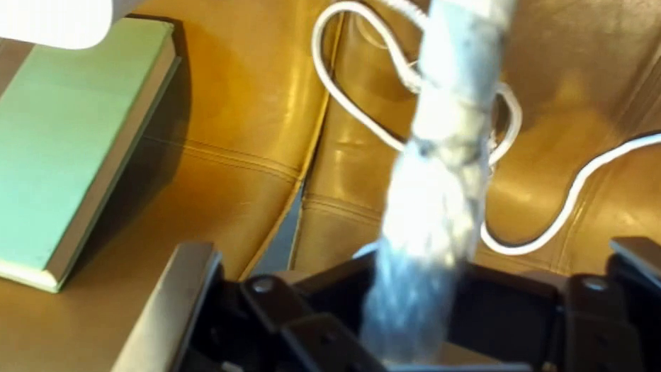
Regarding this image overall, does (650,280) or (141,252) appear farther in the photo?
(141,252)

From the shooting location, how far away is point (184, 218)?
388 millimetres

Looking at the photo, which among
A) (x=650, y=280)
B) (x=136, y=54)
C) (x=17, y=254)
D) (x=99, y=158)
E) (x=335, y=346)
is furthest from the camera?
(x=136, y=54)

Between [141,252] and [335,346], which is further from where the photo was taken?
[141,252]

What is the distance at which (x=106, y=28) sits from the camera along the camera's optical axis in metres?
0.26

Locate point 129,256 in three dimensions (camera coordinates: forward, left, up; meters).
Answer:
(0.357, 0.142, -0.049)

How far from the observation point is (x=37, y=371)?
0.953 ft

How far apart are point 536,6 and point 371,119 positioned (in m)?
0.13

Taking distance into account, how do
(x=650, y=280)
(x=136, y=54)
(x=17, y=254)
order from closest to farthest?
1. (x=650, y=280)
2. (x=17, y=254)
3. (x=136, y=54)

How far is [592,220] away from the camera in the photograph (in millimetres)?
418

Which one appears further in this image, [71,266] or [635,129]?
[635,129]

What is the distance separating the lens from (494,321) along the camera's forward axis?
137 mm

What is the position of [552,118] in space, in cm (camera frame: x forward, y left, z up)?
(38.8, -16.0, 4.9)

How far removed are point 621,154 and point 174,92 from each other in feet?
1.15

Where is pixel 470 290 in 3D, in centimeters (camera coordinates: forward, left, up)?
(13.7, -3.6, -2.7)

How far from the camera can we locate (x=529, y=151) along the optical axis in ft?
1.32

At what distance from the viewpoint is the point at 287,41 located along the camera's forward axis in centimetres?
39.6

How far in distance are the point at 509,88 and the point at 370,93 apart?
9.9 centimetres

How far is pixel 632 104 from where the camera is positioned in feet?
1.22

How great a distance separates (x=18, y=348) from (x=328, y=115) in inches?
10.49

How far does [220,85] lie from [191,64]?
3.0 centimetres

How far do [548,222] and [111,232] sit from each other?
0.34m

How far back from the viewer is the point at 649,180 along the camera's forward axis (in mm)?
396
